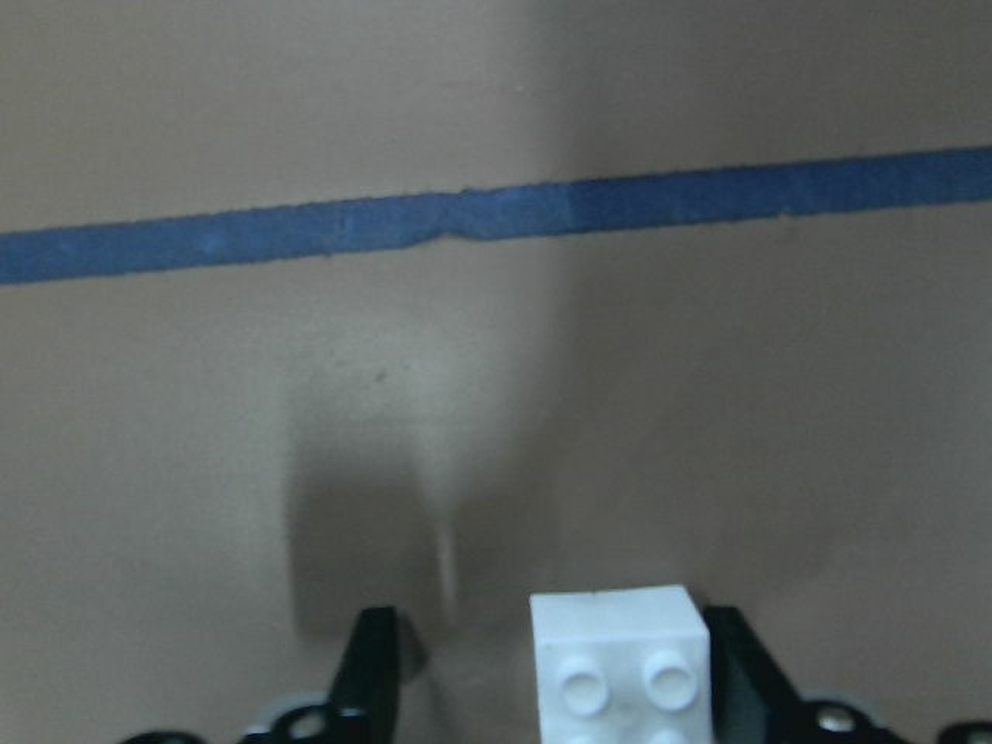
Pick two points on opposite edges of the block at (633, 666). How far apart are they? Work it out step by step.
Actual span ≈ 3.2 cm
Edge pixels: (537, 669), (709, 664)
Span in pixels = √((709 − 537)² + (669 − 664)²) = 172 px
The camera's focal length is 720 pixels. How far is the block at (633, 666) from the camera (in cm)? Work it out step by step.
Depth = focal length × actual span / span in pixels = 720 × 3.2 / 172 = 13.4 cm
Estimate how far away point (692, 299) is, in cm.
14.4
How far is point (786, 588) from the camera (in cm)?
15.3
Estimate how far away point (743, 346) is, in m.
0.145
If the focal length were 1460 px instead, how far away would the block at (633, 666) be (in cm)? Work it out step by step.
Depth = focal length × actual span / span in pixels = 1460 × 3.2 / 172 = 27.2 cm
